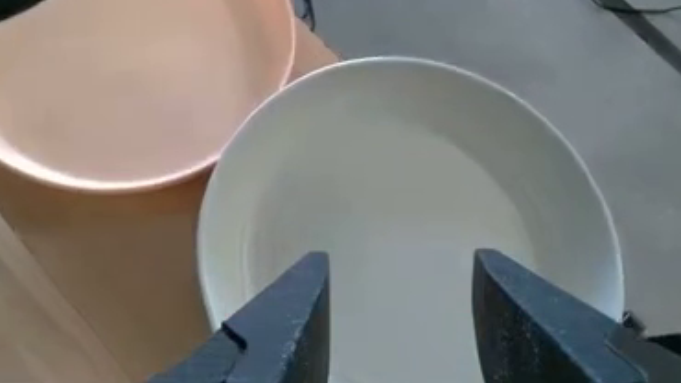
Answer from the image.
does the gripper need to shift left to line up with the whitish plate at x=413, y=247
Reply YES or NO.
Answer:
NO
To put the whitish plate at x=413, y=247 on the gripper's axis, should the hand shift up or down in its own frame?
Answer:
down
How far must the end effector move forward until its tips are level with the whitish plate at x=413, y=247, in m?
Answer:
0.167
